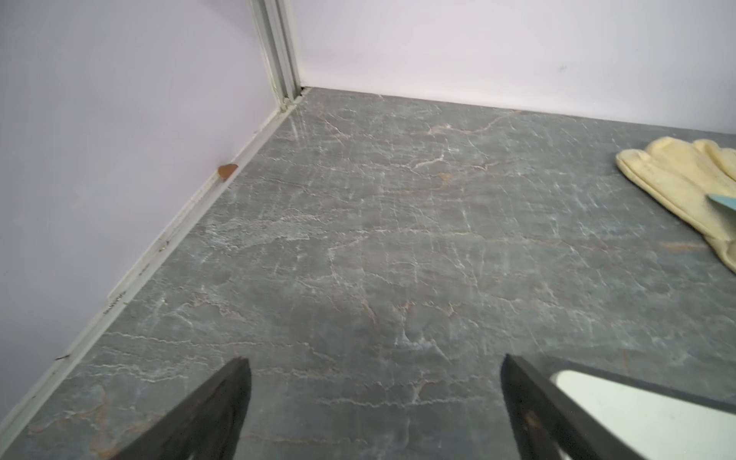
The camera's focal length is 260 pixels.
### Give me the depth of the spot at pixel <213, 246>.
0.23 meters

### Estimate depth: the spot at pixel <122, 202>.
0.22 meters

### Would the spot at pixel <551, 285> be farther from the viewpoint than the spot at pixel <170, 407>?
yep

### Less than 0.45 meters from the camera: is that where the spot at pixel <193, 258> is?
yep

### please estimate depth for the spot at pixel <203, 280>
0.21 meters

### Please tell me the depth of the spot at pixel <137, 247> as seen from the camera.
0.23 meters

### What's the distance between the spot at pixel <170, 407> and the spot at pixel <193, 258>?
0.11 meters

